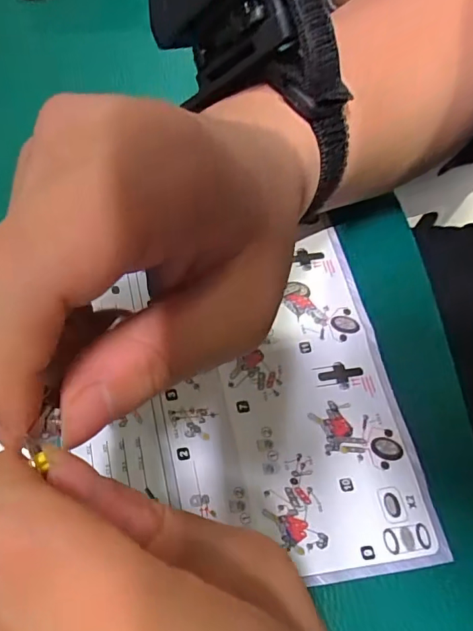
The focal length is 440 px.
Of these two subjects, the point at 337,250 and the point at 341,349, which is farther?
the point at 337,250

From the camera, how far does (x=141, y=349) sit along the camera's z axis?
110 mm

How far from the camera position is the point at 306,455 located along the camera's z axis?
0.219m

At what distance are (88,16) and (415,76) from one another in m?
0.231

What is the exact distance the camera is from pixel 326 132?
0.185 m

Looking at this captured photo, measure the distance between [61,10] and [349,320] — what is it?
29.6 centimetres

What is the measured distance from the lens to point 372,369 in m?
0.250

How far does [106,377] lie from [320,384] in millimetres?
155

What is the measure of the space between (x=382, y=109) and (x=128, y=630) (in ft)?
0.806

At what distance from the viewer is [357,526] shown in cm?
20.8

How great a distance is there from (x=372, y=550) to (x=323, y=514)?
2.5 cm

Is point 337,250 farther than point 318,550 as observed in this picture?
Yes

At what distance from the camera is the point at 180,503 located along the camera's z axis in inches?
7.35

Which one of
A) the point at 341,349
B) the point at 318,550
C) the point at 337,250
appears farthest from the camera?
the point at 337,250

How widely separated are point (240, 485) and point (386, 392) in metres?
0.092

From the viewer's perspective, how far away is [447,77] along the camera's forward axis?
0.860ft

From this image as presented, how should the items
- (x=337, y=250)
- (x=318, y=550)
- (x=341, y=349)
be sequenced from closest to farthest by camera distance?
(x=318, y=550)
(x=341, y=349)
(x=337, y=250)

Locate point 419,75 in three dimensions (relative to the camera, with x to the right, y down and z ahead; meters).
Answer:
(0.074, -0.099, 0.251)

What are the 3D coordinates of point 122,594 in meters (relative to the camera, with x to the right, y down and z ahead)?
(-0.018, 0.046, 0.060)

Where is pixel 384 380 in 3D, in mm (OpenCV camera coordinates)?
(70, 42, 249)

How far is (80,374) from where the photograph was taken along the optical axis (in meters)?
0.101

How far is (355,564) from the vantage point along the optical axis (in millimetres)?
198
